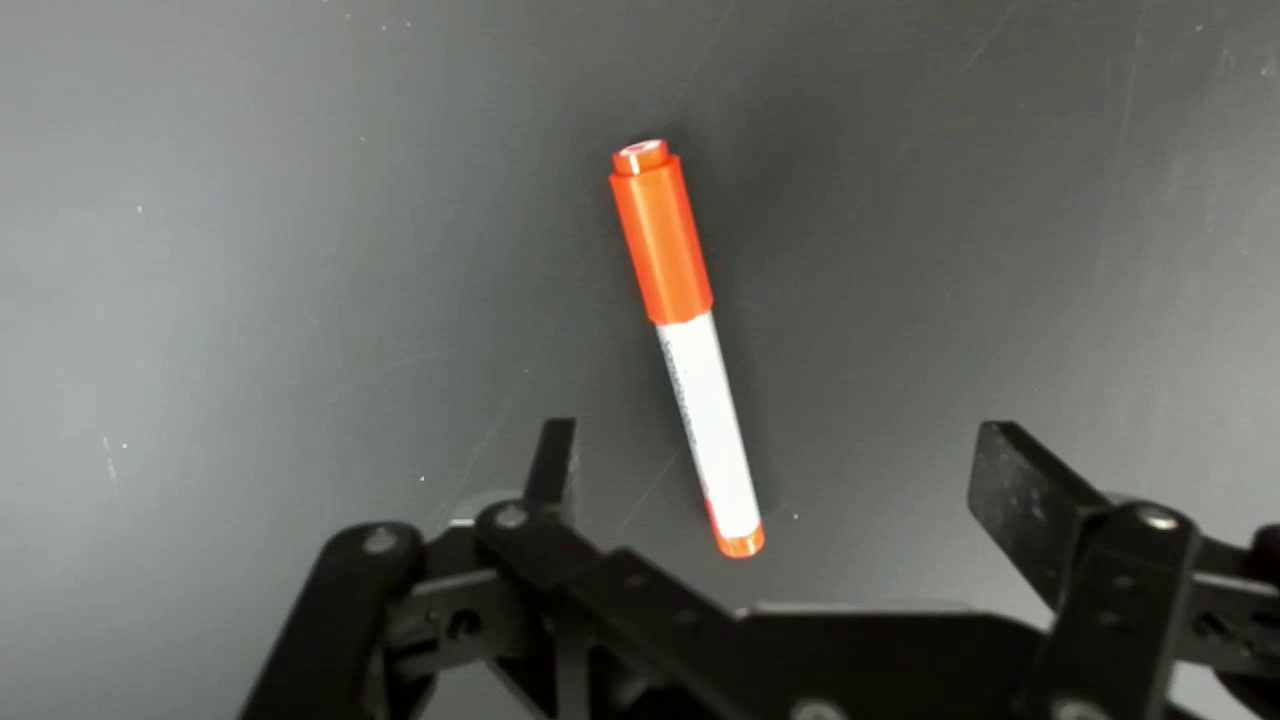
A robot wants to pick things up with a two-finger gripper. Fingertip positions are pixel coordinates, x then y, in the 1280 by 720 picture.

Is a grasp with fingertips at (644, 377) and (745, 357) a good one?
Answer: Yes

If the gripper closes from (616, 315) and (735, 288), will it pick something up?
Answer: Yes

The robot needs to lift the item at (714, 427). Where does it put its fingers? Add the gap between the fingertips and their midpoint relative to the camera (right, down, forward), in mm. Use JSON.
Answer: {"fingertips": [[634, 381], [753, 346]], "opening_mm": 39, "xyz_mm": [16, 0, 231]}

